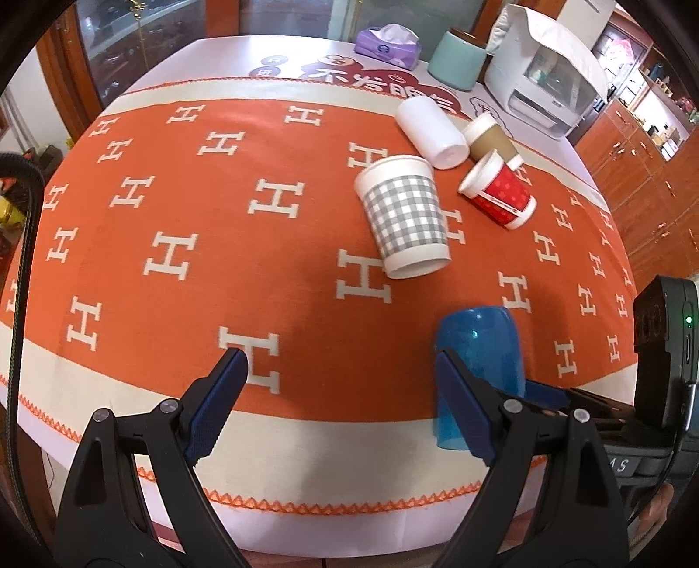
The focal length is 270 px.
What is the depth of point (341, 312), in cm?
24.6
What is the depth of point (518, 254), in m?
0.32
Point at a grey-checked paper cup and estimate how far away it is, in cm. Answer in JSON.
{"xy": [404, 216], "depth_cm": 22.6}
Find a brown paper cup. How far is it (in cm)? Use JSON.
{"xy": [487, 138], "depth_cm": 33.3}
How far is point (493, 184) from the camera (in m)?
0.28
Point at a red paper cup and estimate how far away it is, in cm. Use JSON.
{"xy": [498, 190], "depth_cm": 28.7}
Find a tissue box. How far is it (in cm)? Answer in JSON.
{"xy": [388, 47], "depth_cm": 49.3}
